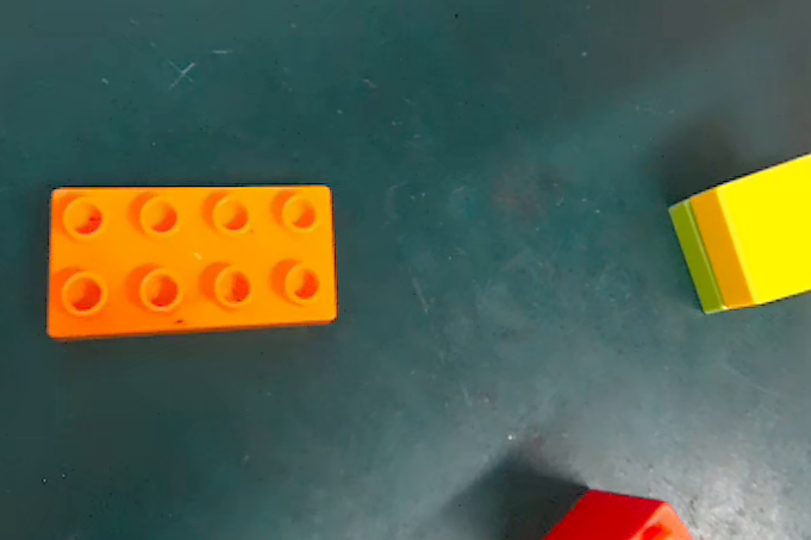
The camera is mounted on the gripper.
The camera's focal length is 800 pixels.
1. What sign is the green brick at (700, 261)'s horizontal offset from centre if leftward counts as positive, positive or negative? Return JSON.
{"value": "negative"}
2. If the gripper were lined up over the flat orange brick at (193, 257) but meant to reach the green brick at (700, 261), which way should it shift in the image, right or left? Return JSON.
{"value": "right"}
